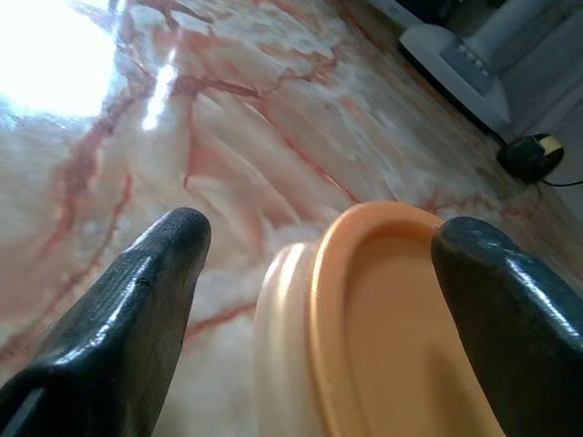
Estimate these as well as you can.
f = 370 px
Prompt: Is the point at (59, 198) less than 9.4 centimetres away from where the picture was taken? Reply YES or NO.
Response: NO

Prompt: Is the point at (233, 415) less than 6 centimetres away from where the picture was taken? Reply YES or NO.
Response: NO

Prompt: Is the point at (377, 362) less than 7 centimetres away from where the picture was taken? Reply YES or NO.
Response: NO

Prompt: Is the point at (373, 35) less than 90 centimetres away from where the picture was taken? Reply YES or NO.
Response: YES

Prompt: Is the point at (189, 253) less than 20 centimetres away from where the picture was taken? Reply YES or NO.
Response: YES

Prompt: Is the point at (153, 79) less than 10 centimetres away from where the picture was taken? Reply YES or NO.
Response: NO

